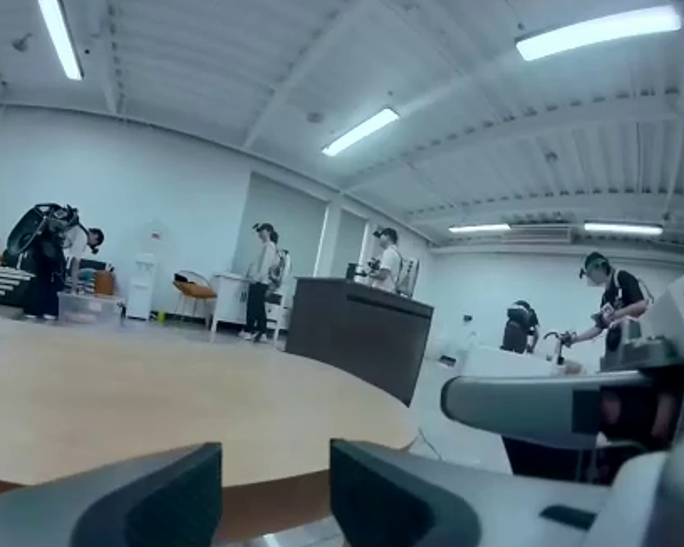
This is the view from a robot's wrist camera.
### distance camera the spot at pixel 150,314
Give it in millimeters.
2576 mm

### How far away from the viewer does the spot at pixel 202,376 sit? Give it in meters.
0.335 m

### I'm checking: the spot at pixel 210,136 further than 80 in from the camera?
yes

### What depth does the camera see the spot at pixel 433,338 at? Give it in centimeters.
532.3 cm

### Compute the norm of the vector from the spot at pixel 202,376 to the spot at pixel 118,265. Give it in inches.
127.4 in

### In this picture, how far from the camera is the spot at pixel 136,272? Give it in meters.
2.344 m

